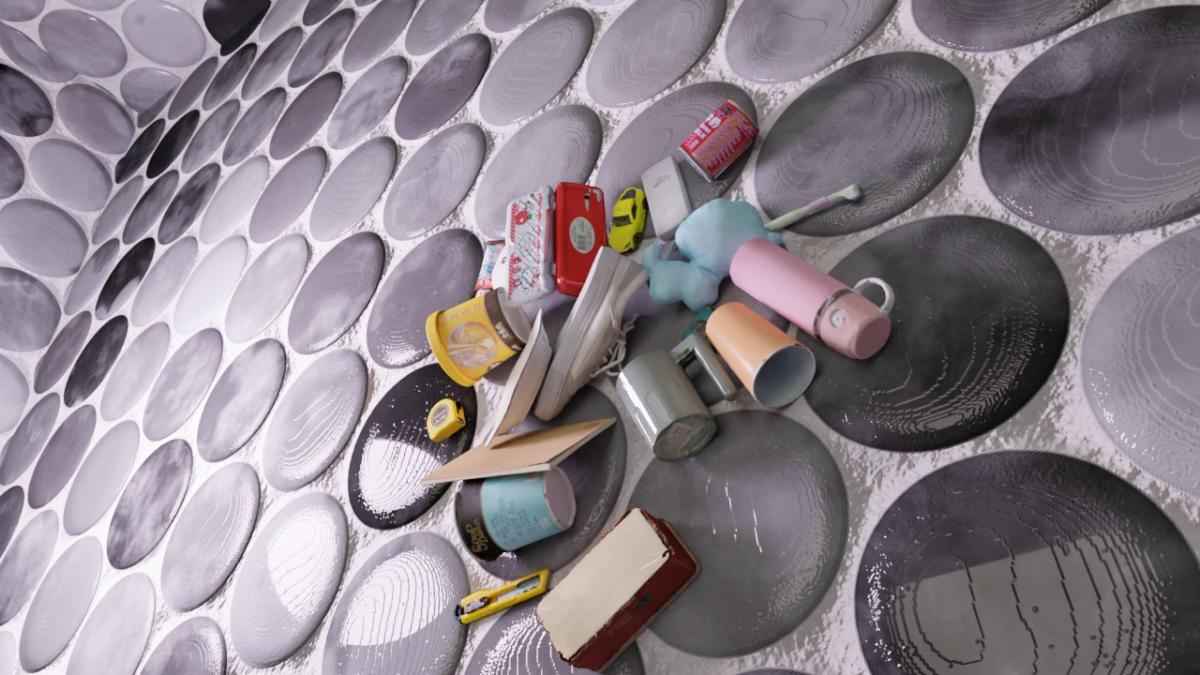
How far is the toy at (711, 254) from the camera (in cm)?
105.1
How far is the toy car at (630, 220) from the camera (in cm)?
121.8
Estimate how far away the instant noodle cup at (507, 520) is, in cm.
103.9
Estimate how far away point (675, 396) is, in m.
0.935
